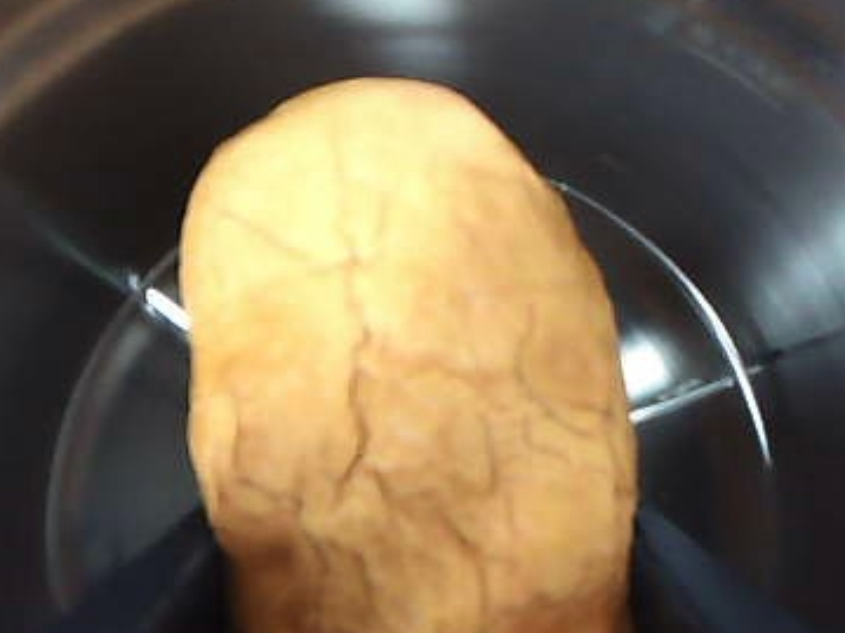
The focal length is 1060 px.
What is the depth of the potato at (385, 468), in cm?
11.1
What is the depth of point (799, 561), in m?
0.159
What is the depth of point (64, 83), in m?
0.124
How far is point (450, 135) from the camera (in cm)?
12.3
